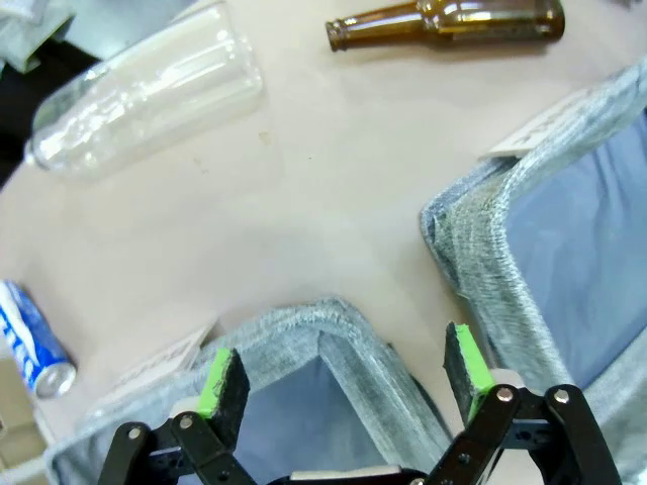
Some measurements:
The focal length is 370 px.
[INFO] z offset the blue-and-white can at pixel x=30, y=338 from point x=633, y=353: 49 millimetres.
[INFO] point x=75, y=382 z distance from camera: 289 millimetres.
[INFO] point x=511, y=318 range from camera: 154 millimetres.
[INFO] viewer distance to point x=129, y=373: 264 millimetres.
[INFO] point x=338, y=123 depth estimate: 271 millimetres.
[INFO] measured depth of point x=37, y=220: 313 millimetres.
